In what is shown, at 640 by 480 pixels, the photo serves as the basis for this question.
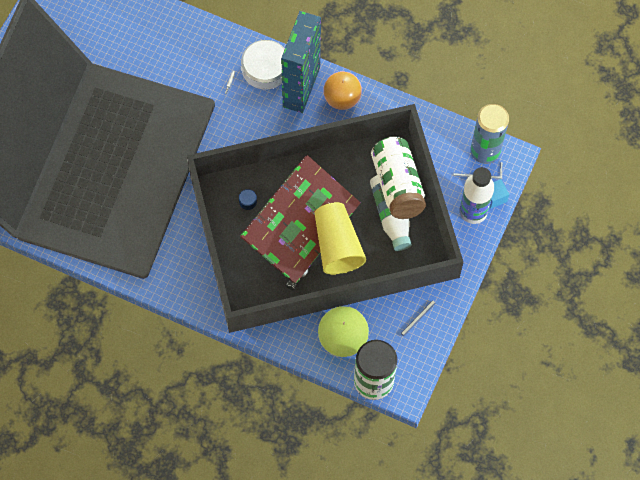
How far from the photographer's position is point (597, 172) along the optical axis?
3674 millimetres

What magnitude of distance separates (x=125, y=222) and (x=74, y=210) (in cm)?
9.0

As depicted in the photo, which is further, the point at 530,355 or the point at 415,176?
the point at 530,355

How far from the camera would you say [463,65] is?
3774 millimetres

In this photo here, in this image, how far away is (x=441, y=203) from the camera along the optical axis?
270.7 cm

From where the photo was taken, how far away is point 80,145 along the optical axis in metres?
2.811

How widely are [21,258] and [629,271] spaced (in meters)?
1.346

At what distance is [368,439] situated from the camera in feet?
11.279

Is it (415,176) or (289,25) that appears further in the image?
(289,25)

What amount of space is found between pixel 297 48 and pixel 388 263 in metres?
0.393

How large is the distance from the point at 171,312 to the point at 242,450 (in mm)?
791

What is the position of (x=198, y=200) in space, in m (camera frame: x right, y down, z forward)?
(-0.203, -0.066, 2.705)

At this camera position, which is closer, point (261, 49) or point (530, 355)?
point (261, 49)

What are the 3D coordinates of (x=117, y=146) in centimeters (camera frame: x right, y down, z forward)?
(-35.1, -16.2, 281.0)

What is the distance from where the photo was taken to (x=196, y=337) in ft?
11.548

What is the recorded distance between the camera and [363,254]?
2.641m

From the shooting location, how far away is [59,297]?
3552 millimetres
